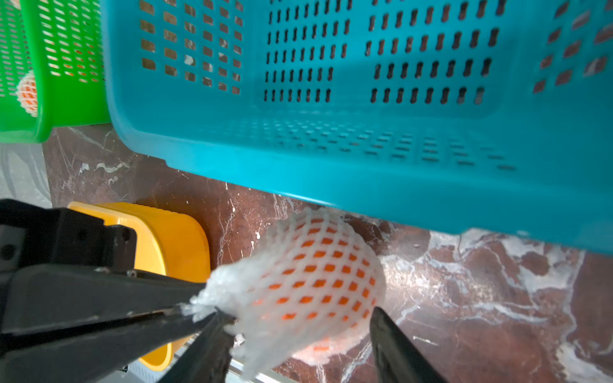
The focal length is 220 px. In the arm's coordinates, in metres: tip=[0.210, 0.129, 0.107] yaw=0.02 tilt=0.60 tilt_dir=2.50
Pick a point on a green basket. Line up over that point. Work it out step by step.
Green basket: at (49, 35)
Where the gripper would land: (300, 315)
Error right in the picture ≈ -0.295 m
Error up in the picture ≈ 0.186 m
Picture right, in the arm's axes = (cos(yaw), sin(yaw)) = (cos(0.02), sin(0.02)) = (1.000, 0.020)
Picture up, in the arm's axes = (-sin(yaw), cos(yaw)) = (-0.020, 1.000)
Move = error right × picture right + error up × picture up = -0.295 × (1.000, 0.020) + 0.186 × (-0.020, 1.000) = (-0.299, 0.180) m
Goal = tip + move = (0.210, 0.129) + (-0.299, 0.180) = (-0.089, 0.309) m
Length of the move = √((-0.299)² + 0.180²) = 0.349 m
Already lined up (within 0.02 m)? 0.349 ≥ 0.02, so no
